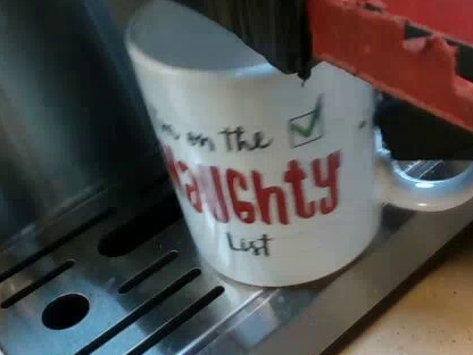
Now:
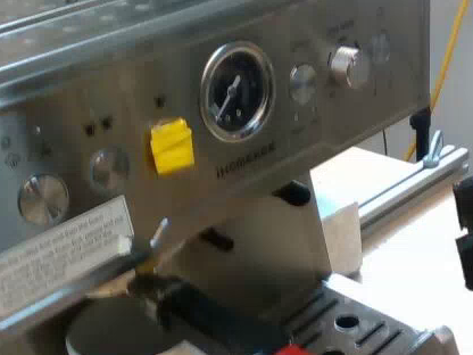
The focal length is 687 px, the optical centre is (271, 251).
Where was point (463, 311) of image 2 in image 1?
out of view
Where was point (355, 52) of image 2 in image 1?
out of view
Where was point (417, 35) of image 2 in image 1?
out of view
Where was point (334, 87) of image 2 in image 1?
out of view
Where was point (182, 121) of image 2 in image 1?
out of view
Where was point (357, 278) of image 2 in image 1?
hidden
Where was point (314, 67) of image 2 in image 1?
out of view
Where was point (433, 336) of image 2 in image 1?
out of view
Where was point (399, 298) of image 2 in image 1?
out of view
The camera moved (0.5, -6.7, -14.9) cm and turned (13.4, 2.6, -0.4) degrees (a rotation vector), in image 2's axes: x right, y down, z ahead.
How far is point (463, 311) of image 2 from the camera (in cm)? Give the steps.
In image 1: out of view, so can't triangulate
Depth by eye ≈ 61.5 cm
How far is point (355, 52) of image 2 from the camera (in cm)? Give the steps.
In image 1: out of view, so can't triangulate
Depth by eye ≈ 35.3 cm
